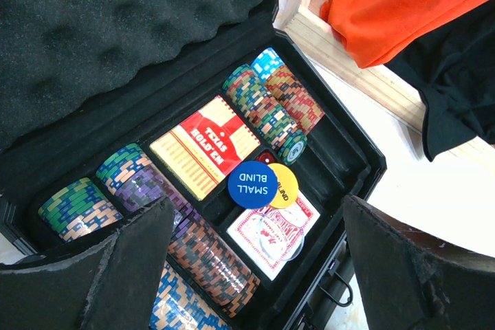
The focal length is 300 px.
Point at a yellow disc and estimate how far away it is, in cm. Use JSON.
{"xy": [288, 188], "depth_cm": 30.8}
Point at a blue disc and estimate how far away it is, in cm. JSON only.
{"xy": [251, 178], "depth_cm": 29.0}
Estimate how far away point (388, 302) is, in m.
0.098
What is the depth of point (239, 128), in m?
0.302
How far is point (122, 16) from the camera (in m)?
0.215
